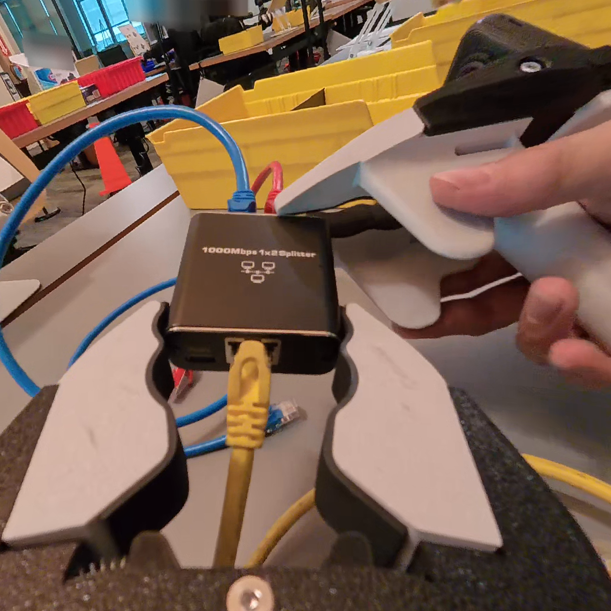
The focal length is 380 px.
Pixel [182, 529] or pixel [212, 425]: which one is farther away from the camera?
Looks like pixel [212, 425].

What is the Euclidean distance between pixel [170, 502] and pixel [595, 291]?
Looks like 15.3 cm.

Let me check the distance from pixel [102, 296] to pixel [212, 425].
They're about 24.3 cm apart.

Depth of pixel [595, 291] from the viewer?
It's about 14.9 cm away.

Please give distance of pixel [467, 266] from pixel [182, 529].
Approximately 18.2 cm.

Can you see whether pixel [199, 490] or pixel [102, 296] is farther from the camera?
It would be pixel [102, 296].

